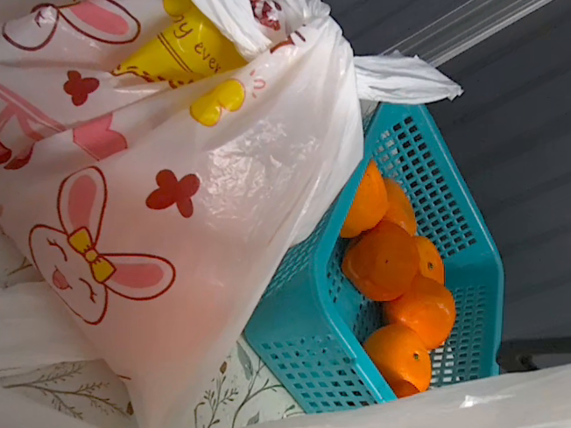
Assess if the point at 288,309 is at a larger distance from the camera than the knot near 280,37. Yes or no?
yes
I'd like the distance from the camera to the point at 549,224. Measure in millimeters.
725mm
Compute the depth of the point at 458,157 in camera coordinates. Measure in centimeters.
81.1cm
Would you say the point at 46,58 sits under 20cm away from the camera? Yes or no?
no
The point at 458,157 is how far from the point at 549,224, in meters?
0.154m
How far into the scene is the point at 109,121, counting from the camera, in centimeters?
30.5cm
